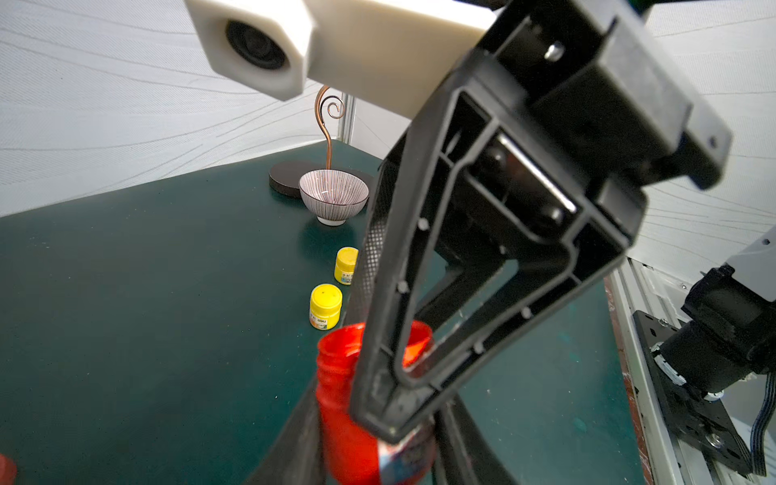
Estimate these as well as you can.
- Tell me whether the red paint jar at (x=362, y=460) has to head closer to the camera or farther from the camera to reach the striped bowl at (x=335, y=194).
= farther
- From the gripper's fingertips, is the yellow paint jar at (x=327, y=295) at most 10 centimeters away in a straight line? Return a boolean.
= False
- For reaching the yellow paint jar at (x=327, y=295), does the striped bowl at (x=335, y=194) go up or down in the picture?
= down
